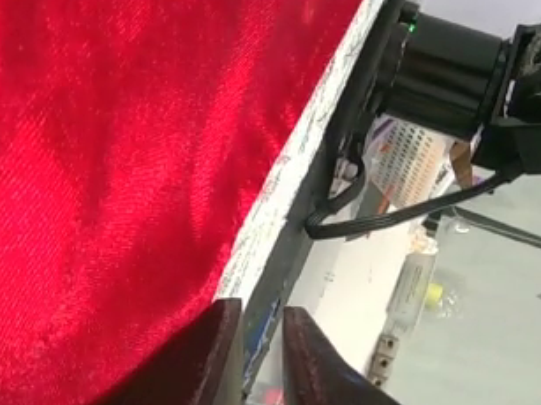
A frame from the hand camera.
Depth reading at the point at (487,261), in m? Answer: I'd say 2.826 meters.
The point at (526,391) vs the point at (406,6), which is nearer the lens? Answer: It's the point at (406,6).
Tell me the distance from the camera to the point at (538,108). (Unit: m) Answer: Roughly 0.353 meters.
need distance the point at (487,261) to the point at (538,108)
(Unit: m) Answer: Roughly 2.601 meters.
What's the distance between the point at (526,391) and the point at (348,175), in m? Answer: 2.632 meters
